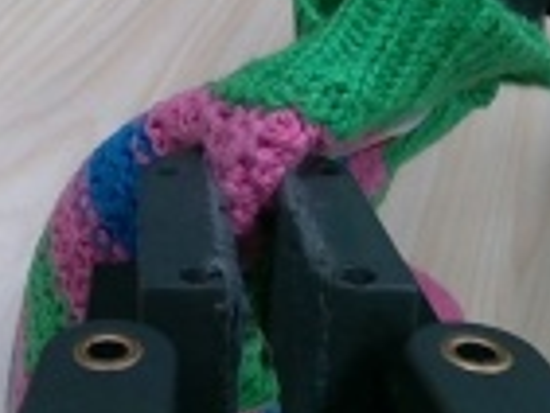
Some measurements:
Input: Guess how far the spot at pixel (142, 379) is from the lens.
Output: 67 millimeters.
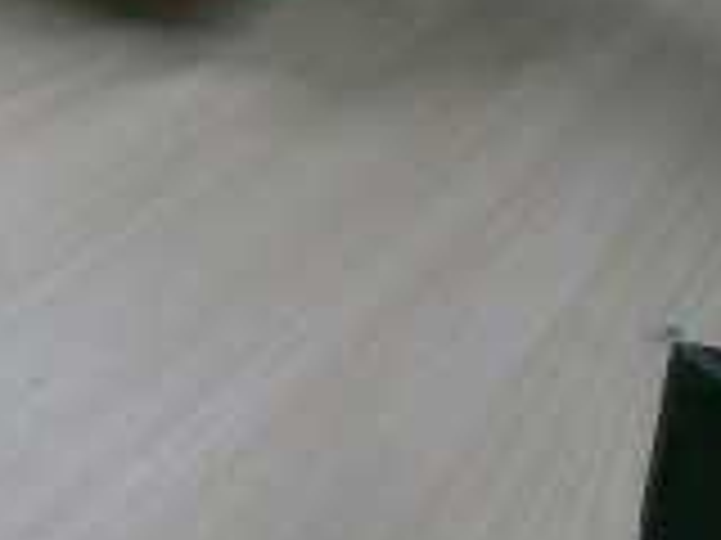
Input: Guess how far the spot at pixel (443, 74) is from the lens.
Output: 295 millimeters.
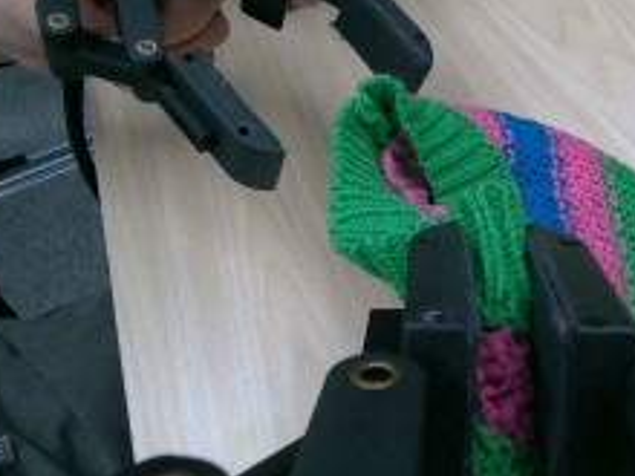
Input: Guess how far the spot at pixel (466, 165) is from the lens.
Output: 130 millimeters.
